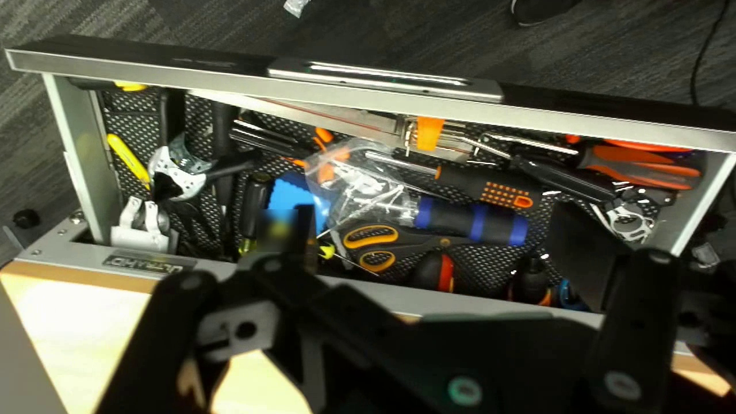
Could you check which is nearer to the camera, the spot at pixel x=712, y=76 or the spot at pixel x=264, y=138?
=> the spot at pixel x=264, y=138
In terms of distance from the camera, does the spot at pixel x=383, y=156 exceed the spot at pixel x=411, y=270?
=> no
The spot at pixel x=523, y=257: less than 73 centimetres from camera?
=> yes
